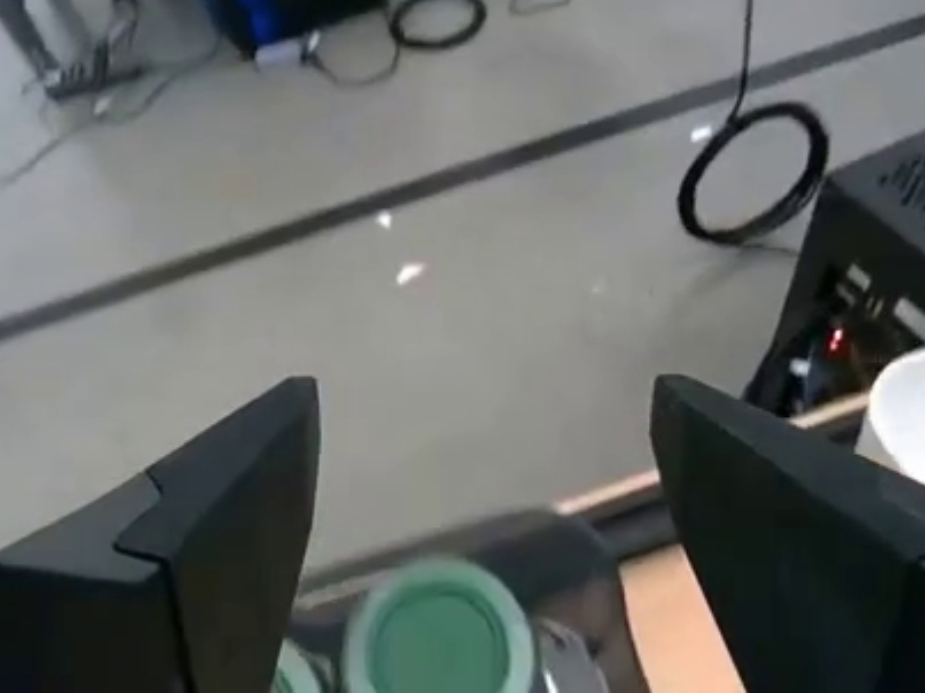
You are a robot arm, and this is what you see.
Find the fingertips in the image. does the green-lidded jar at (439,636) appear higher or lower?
Lower.
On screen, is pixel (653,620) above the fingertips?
No.
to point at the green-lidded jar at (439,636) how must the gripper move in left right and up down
Left 0.3 centimetres / down 8.0 centimetres.
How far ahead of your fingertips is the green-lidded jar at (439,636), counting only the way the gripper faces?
About 3.8 centimetres.
